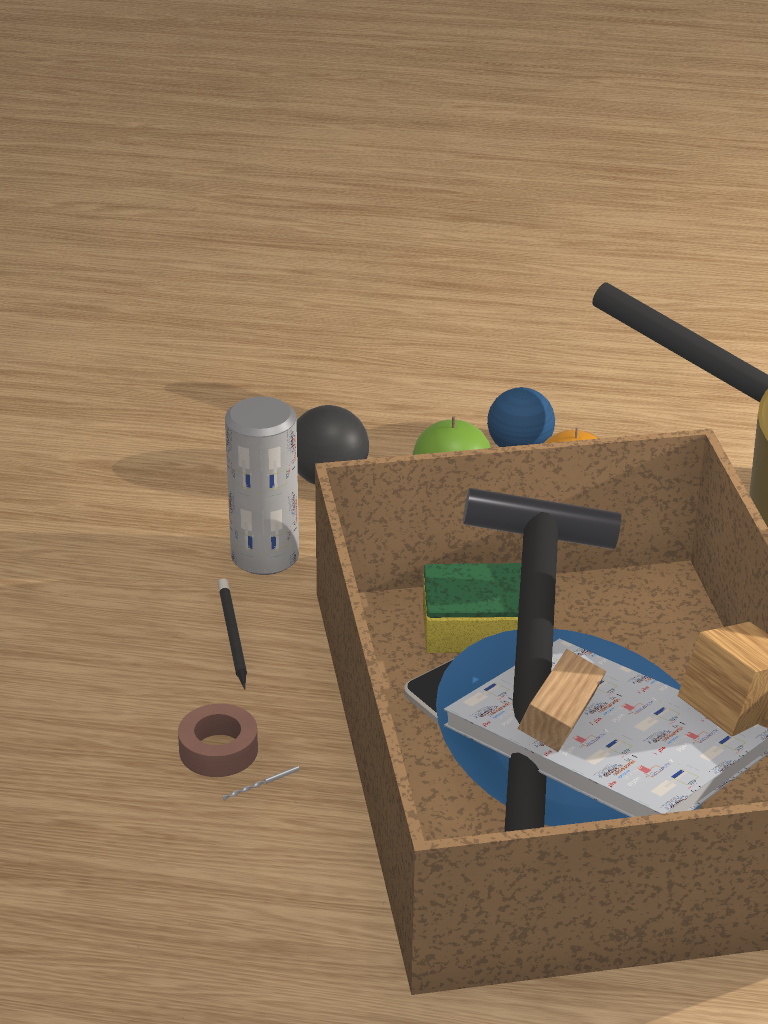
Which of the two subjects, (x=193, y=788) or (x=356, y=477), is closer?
(x=193, y=788)

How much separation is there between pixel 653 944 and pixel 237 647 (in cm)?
40.0

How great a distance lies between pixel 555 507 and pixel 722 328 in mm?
505

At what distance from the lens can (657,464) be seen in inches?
58.90

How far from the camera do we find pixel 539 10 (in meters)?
2.51

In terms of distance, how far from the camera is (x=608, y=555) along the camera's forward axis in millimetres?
1538

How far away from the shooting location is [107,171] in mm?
2121

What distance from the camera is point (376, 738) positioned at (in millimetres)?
1250

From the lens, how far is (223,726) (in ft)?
4.54

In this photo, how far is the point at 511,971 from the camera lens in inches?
47.28

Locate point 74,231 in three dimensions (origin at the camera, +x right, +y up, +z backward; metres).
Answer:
(-0.311, 0.282, -2.008)

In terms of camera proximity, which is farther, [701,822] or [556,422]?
[556,422]

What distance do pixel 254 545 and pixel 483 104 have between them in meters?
0.92

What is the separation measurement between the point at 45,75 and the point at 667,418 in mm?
978

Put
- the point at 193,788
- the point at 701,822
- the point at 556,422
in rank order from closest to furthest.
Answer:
the point at 701,822, the point at 193,788, the point at 556,422

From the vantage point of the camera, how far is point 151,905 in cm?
125.6

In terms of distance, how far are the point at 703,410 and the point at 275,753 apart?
22.44 inches

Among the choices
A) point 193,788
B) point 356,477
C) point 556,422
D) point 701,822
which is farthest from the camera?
point 556,422

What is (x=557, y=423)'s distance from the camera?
1721mm

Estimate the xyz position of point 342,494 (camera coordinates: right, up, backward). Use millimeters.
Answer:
(-30, 13, -1463)

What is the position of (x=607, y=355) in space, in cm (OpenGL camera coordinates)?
(20.3, 14.2, -181.6)

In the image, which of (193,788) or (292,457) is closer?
(193,788)

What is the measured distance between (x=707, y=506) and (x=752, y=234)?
599 mm
